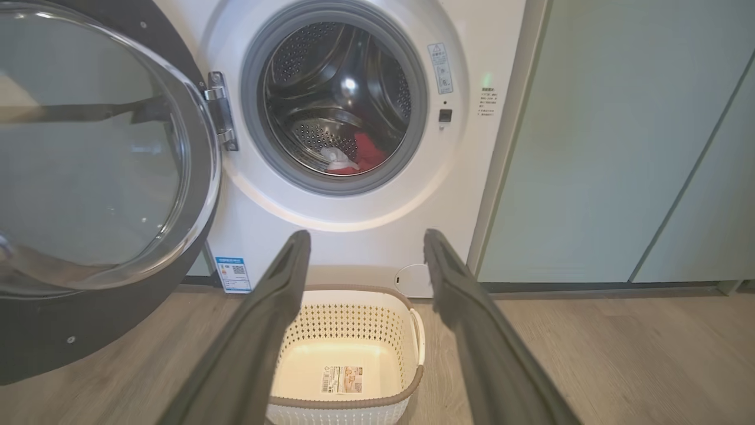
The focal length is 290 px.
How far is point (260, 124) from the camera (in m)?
0.54
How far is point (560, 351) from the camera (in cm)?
64.5
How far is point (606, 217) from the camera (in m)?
0.63
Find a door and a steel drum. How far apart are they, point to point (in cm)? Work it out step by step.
Door: at (101, 177), depth: about 33.6 cm
Steel drum: at (336, 100), depth: about 52.4 cm
Difference in the image plane: about 30.1 cm
Depth difference = 52.4 - 33.6 = 18.8 cm
Distance = sqrt(difference in the image plane^2 + depth difference^2) = sqrt(30.1^2 + 18.8^2) = 35.5 cm
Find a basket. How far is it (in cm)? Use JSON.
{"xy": [348, 360], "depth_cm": 61.3}
